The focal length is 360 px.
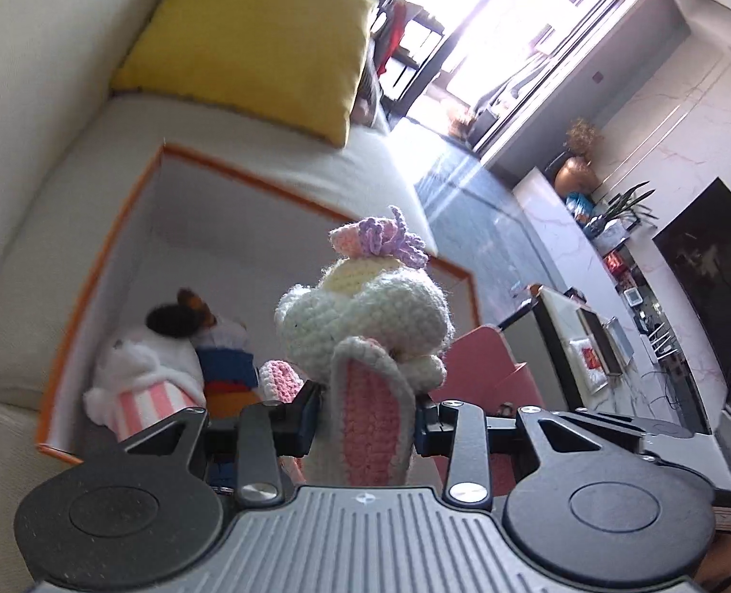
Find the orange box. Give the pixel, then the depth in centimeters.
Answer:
(99, 275), 15.7 centimeters

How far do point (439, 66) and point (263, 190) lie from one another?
237.3 centimetres

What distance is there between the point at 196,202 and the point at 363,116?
2.094ft

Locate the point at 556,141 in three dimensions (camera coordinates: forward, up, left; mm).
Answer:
(2400, 1269, -1550)

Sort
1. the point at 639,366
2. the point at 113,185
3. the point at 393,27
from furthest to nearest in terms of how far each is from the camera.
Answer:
the point at 639,366
the point at 393,27
the point at 113,185

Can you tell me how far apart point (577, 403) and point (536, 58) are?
123.41 inches

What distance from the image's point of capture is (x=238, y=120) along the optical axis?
1.637 feet

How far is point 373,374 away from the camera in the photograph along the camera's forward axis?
0.364 ft

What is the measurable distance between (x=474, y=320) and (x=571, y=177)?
2510 millimetres

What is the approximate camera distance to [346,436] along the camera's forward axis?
0.113 metres

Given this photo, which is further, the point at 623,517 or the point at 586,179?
the point at 586,179

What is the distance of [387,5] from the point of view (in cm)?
120.7

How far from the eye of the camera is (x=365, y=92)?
0.730 metres

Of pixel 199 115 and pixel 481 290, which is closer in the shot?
pixel 199 115

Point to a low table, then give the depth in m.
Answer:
(564,328), 0.758 m

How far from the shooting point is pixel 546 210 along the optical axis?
7.691 ft

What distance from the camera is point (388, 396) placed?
0.365 feet

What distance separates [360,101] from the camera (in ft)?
2.459

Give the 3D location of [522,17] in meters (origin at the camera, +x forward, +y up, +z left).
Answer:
(2.243, 2.523, -1.413)
